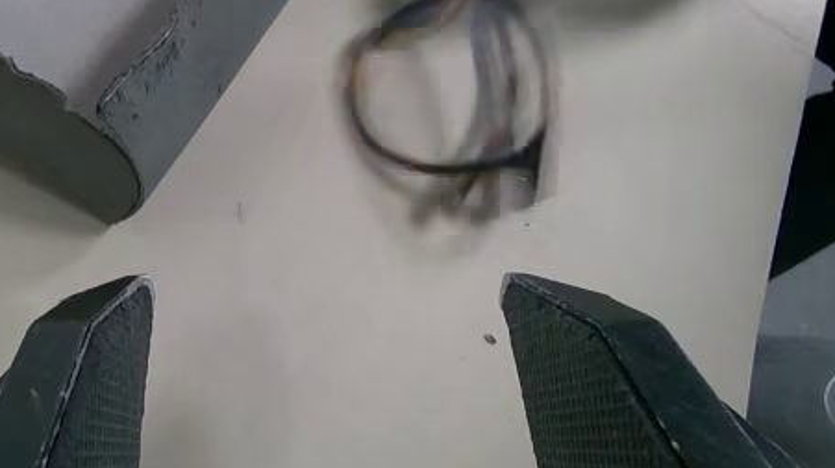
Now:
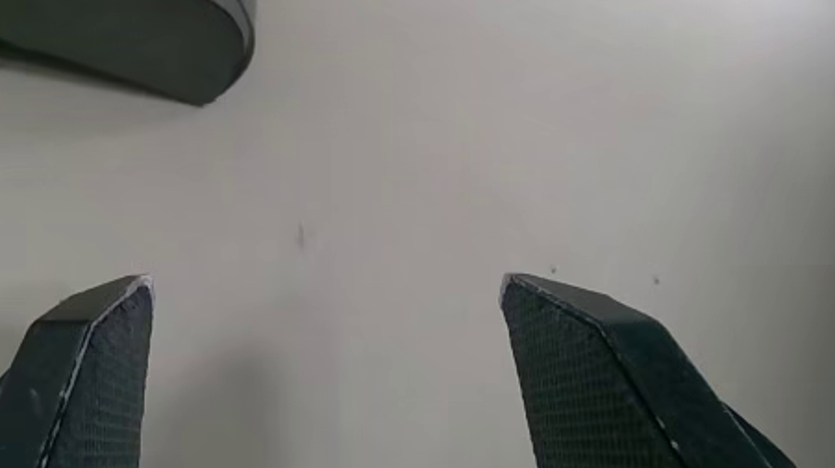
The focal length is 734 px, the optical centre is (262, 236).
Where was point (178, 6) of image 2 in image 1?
moved
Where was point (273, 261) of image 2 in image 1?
[218, 236]
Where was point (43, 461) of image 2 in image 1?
on the gripper
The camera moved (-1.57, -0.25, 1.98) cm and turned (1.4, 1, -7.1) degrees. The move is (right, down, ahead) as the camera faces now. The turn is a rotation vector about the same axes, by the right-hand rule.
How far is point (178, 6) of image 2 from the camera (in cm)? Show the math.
Same point in image 1: it moved, so can't triangulate
Estimated depth ≈ 13.2 cm
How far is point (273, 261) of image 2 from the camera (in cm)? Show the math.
Same point in image 1: (218, 236)
Lens distortion: small
Corrected for the turn = (218, 236) rotated by (-1.4, -1, 7.1) degrees = (204, 248)
Parallax in x = 204 - 273 = -69 px
Pixels from centre = 204 - 262 = -58 px
Depth = (focal length * move right - pixels from centre * move ahead) / parallax = (734 * (-1.57) - (-58) * 1.98) / (-69) = (-1152.38 - (-114.84)) / (-69) = -1037.54 / (-69) = 15.0 cm
